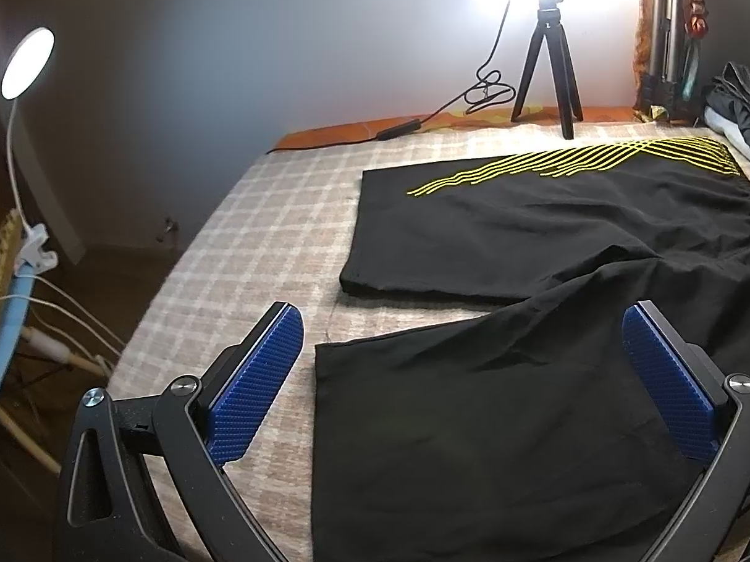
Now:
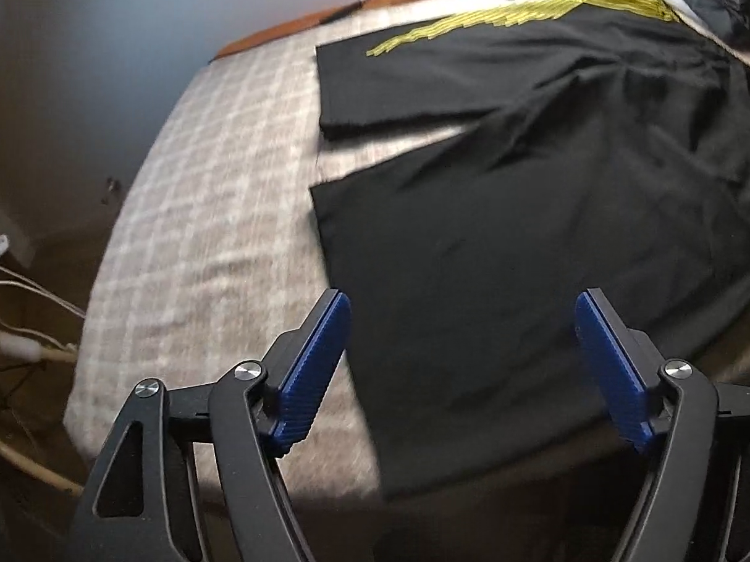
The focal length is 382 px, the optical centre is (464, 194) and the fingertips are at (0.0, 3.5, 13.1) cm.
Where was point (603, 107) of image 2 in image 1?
[617, 312]
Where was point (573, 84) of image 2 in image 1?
[591, 282]
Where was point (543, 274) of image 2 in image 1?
[492, 486]
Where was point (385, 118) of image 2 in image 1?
[401, 286]
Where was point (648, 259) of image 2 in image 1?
[595, 491]
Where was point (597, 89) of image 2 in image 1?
[617, 288]
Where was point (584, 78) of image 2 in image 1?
[606, 275]
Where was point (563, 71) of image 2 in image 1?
[587, 263]
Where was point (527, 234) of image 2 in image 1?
[492, 445]
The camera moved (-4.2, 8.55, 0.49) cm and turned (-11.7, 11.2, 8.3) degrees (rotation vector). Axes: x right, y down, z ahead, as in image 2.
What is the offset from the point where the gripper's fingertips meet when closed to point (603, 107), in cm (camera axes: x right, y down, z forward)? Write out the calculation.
Match in image 1: (617, 312)
Lens distortion: too large to triangulate
Depth by eye ~ 27.7 cm
Right of the camera ~ 10.8 cm
Down from the camera ~ -6.7 cm
From the fingertips = (right, down, depth) - fingertips = (10.8, -6.7, 27.7) - (0.0, 3.5, 13.1) = (10.8, -10.2, 14.6) cm
Between the fingers? no
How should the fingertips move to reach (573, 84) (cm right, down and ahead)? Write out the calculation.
Match in image 1: (591, 282)
Lens distortion: too large to triangulate
Depth by eye ~ 28.0 cm
Right of the camera ~ 8.4 cm
Down from the camera ~ -8.6 cm
From the fingertips = (right, down, depth) - fingertips = (8.4, -8.6, 28.0) - (0.0, 3.5, 13.1) = (8.4, -12.1, 14.9) cm
Between the fingers? no
